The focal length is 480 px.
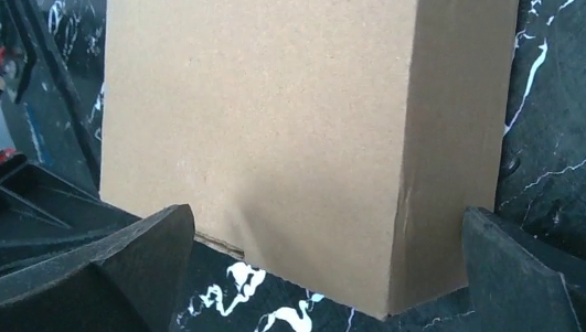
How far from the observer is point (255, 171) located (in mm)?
166

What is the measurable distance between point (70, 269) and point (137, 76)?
14.4cm

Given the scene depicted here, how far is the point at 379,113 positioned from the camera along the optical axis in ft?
0.421

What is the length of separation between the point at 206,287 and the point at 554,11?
0.790ft

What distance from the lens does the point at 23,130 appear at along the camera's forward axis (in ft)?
1.828

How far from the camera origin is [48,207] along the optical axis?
0.287m

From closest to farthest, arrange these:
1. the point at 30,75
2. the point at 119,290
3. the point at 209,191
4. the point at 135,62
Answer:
the point at 119,290 < the point at 209,191 < the point at 135,62 < the point at 30,75

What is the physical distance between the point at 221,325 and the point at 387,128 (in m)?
0.206

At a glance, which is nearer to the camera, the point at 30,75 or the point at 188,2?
the point at 188,2

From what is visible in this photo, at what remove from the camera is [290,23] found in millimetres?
152

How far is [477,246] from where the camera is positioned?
0.126 m

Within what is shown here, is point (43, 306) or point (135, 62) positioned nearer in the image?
point (43, 306)

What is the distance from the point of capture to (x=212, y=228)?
0.184 meters

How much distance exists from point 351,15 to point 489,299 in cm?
8.5

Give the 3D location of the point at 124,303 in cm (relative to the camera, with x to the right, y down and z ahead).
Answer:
(-3.6, 3.0, 10.8)

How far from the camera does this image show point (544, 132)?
0.151 m

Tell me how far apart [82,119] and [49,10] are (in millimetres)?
132

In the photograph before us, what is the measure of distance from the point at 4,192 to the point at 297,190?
207 mm

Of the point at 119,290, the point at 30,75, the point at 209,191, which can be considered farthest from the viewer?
the point at 30,75

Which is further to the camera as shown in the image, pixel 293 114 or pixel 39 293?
pixel 293 114

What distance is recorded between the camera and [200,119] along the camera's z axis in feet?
0.620

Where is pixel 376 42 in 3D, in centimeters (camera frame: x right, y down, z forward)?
(2.3, -3.4, 12.9)

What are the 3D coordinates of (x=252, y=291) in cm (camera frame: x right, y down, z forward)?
(-2.2, 6.9, 26.9)
